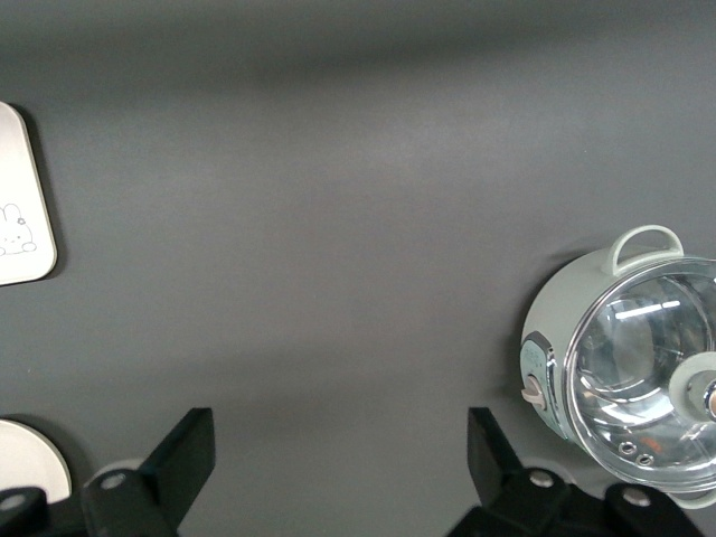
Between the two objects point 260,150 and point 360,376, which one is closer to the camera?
point 260,150

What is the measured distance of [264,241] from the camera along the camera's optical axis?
549 millimetres

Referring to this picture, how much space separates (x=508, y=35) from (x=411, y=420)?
500 mm

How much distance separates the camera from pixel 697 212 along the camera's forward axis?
54.1cm

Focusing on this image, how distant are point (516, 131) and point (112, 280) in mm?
546

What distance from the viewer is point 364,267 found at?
0.553 m

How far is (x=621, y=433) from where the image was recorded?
1.486ft

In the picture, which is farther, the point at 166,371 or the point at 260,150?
the point at 166,371

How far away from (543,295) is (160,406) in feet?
1.695

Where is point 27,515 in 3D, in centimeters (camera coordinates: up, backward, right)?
(-5.5, -9.6, -7.4)

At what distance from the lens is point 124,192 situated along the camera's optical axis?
543 mm

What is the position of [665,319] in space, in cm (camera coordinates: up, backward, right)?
(-5.8, -50.3, 35.6)

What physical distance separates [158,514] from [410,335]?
0.487 m

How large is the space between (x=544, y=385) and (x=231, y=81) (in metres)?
0.504

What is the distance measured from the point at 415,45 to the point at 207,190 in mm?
310

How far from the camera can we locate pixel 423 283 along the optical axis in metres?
0.555

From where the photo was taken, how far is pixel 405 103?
526mm

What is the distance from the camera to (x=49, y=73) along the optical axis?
1.720 feet

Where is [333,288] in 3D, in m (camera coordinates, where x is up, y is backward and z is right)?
(-0.023, -0.557, -0.035)

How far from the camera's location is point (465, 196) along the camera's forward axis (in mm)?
540
